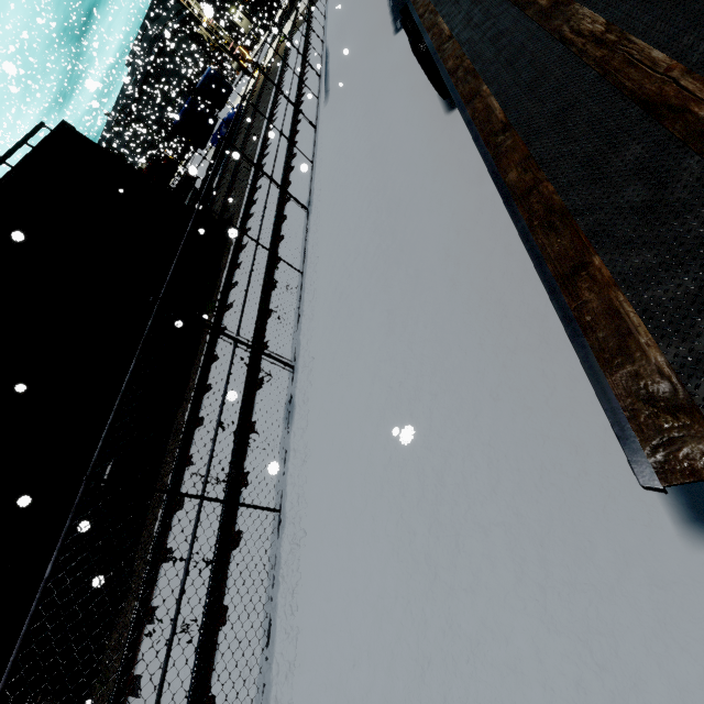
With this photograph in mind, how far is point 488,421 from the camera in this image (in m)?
3.19

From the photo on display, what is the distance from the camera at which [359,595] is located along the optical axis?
3125 millimetres

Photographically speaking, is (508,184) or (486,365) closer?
(508,184)

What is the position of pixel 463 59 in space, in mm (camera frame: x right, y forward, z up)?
(989, 3119, 2588)

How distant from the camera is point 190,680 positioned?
371 centimetres

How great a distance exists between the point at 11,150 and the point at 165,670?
11.6m

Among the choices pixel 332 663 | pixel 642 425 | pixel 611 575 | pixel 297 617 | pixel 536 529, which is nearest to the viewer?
pixel 642 425

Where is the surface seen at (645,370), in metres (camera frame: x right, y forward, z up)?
(1.04, 1.25, -0.06)

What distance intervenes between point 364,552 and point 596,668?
5.83ft

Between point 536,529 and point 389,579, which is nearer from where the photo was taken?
point 536,529

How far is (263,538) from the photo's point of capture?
4.15 m

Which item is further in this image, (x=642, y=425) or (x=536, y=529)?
(x=536, y=529)

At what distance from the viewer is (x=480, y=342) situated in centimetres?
365

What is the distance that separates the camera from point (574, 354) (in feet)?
9.79

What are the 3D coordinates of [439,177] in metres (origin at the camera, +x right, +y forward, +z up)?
(1.36, 5.46, 2.71)

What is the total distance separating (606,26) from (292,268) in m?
5.60

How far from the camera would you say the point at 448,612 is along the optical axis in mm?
2648

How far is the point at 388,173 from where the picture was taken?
6512mm

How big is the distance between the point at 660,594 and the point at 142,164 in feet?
284

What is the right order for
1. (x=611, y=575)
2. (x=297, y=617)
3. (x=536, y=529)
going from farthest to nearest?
1. (x=297, y=617)
2. (x=536, y=529)
3. (x=611, y=575)

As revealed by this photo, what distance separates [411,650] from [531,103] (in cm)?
396

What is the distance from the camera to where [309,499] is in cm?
403

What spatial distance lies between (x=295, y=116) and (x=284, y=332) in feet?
31.9
